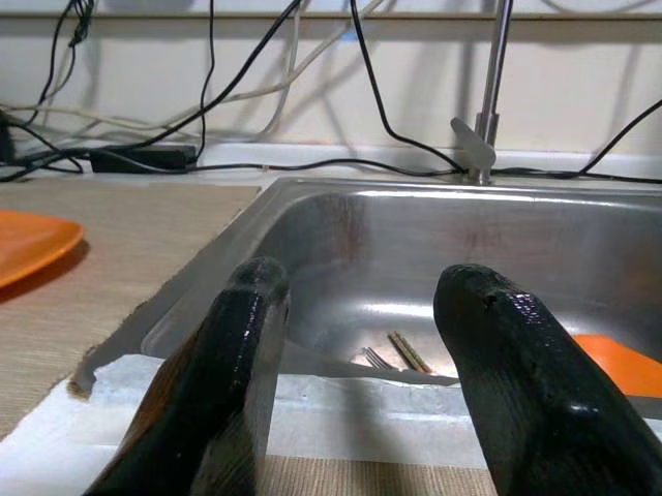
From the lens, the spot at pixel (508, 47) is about 54.4 cm away.
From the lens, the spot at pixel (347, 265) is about 53.6 cm away.
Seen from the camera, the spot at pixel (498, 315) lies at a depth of 7.4 cm.
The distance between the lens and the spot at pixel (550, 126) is 57.9 cm.
